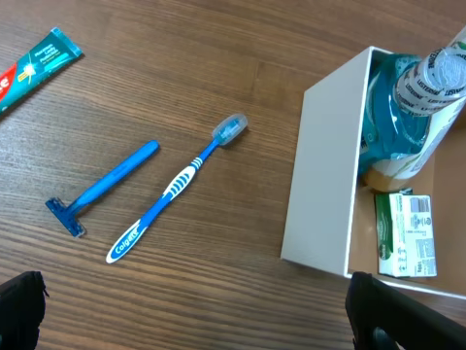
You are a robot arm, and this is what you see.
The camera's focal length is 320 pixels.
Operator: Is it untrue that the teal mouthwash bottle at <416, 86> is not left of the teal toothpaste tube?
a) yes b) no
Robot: b
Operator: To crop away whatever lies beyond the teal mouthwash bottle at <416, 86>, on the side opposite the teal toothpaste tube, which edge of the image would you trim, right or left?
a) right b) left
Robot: a
